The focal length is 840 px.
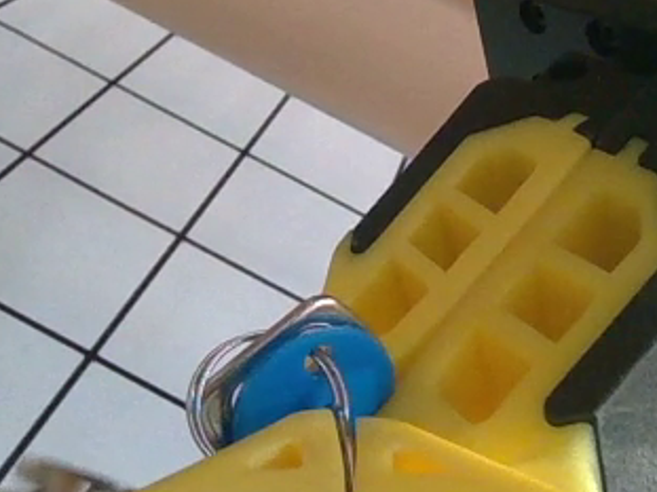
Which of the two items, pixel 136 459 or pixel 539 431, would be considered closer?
pixel 539 431

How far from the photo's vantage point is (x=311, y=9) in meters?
0.674

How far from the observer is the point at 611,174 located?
0.109 meters

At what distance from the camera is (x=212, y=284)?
460 mm

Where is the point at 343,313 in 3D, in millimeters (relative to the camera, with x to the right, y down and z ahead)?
(2, 8, 106)

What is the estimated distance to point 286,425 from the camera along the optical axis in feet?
0.296

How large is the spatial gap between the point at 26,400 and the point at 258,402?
0.981 feet

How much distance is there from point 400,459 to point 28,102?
1.557 feet

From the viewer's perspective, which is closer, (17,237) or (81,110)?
(17,237)

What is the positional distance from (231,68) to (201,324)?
0.253m

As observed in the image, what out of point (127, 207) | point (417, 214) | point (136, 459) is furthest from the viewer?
point (127, 207)

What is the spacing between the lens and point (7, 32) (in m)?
0.545

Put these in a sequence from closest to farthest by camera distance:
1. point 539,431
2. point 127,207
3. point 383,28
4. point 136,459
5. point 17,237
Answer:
point 539,431
point 136,459
point 17,237
point 127,207
point 383,28

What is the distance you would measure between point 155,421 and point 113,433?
0.066ft

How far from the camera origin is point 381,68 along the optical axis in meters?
0.686

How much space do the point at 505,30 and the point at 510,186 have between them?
0.044m

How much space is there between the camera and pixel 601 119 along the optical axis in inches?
4.61

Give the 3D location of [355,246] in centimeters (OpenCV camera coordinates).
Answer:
(0.4, 0.0, 12.9)

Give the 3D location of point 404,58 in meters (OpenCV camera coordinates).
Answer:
(0.063, -0.155, 0.675)

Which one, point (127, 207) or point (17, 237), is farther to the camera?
point (127, 207)

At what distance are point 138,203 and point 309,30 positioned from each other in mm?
272

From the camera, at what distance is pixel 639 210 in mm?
104

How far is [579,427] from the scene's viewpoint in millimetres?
96
